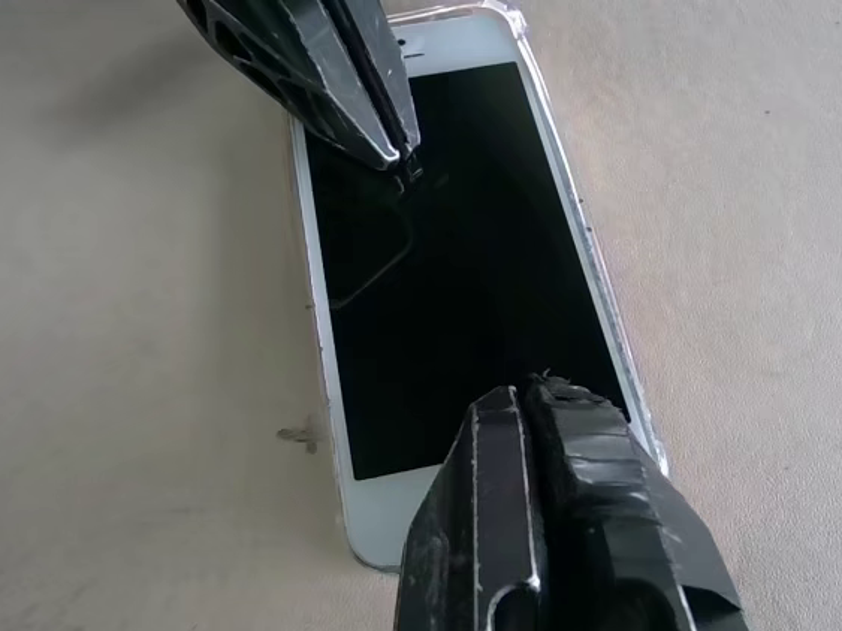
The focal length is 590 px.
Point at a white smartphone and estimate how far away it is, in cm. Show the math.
Pixel: (407, 359)
Opposite edges: (316, 318), (589, 229)
Apparent size = √((589 - 316)² + (318 - 229)²) = 287 px
True size ≈ 5.7 cm
Depth = focal length · true size / apparent size = 590 · 5.7 / 287 = 11.7 cm
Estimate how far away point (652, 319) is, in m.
0.13
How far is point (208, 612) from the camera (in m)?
0.11
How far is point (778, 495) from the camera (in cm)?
11.8
